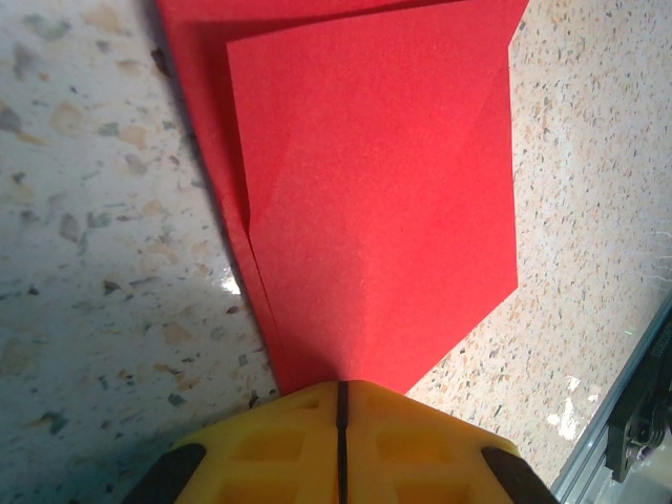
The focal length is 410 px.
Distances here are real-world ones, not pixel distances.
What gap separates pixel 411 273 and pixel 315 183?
3.8 cm

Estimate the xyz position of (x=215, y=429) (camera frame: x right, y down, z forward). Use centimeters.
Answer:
(-2.0, 2.9, 6.6)

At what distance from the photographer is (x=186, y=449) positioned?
0.062m

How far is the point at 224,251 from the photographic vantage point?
0.069 metres

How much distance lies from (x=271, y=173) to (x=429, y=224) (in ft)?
0.159

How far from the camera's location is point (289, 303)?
0.079 m

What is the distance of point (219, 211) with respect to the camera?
0.067 meters

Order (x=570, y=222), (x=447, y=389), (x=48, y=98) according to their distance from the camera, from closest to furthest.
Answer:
(x=48, y=98), (x=447, y=389), (x=570, y=222)

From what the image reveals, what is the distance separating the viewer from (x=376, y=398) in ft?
0.261

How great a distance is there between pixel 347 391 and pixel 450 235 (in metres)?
0.053

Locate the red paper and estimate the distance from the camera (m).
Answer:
(378,189), 0.089 m

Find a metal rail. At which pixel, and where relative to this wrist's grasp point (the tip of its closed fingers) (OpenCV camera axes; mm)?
(594, 449), offset (171, 98, 177)

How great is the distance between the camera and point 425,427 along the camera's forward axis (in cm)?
6.9

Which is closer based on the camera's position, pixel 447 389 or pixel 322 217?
pixel 322 217

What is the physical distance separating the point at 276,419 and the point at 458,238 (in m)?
0.070

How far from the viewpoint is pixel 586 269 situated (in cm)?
18.9

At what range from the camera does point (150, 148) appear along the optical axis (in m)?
0.058

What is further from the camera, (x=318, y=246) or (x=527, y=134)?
(x=527, y=134)

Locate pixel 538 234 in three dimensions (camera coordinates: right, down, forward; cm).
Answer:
(7.3, -0.6, 14.8)
